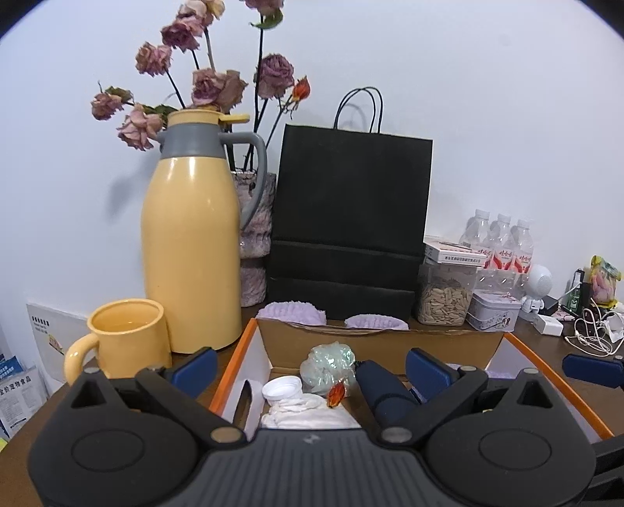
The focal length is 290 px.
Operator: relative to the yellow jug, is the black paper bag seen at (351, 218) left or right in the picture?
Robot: right
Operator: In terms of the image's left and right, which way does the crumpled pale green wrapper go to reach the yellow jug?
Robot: left
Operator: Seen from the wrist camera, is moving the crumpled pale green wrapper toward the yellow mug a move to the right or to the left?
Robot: left
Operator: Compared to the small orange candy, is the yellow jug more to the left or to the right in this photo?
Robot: left
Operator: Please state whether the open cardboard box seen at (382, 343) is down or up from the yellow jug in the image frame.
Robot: down
